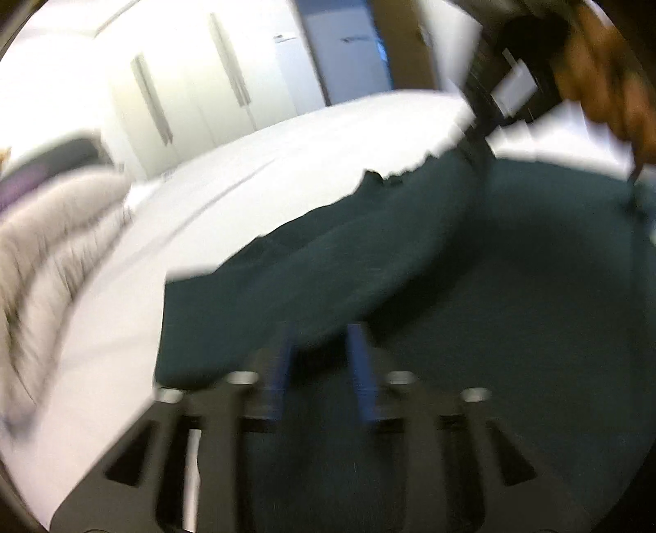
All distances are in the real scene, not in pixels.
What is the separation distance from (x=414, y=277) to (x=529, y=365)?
103 mm

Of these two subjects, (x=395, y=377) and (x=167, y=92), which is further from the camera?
(x=167, y=92)

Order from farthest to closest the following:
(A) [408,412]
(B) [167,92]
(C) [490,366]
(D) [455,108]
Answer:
(B) [167,92] > (D) [455,108] > (C) [490,366] > (A) [408,412]

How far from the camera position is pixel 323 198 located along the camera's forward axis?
0.344m

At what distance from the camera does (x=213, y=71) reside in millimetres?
1469

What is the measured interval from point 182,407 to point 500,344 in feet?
0.547

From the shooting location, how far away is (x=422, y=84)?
182.0cm

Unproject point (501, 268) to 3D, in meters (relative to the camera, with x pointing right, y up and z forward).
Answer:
(0.135, 0.001, 0.158)

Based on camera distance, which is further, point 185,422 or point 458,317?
point 458,317

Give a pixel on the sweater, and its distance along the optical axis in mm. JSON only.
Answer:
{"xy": [512, 308], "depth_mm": 135}

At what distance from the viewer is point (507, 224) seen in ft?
0.592

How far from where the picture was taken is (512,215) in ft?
0.606

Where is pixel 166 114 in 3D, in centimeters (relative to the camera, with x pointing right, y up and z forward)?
(-141.3, 139.0, 161.8)

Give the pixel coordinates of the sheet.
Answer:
[287,164]

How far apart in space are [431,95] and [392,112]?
291mm

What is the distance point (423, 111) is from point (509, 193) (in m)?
0.500

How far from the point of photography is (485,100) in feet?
0.496

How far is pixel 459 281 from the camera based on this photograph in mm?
163

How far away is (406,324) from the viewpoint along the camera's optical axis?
0.153 metres
